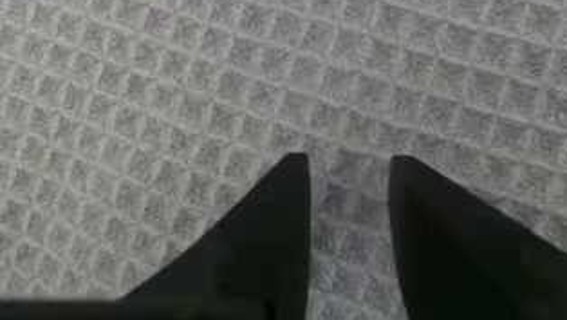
<question>please estimate depth for pixel (268, 31)
No need to be exact.</question>
<answer>~11 centimeters</answer>
<question>Could you estimate how far pixel (289, 40) is from the camera? No need to be exact.</question>
<answer>~11 centimeters</answer>
<question>How much distance separates the camera from pixel (343, 109)? No need to be exact.</question>
<answer>~11 centimeters</answer>
<question>Taking 5 centimeters as the threshold, is pixel (111, 178) beyond it from the camera?</question>
<answer>yes</answer>
<question>What depth does the camera see pixel (546, 24) at? No need to be exact.</question>
<answer>~10 centimeters</answer>
<question>i need the depth for pixel (26, 154)
No need to be exact.</question>
<answer>~13 centimeters</answer>
<question>the depth at pixel (560, 132)? No need to be exact.</question>
<answer>~10 centimeters</answer>
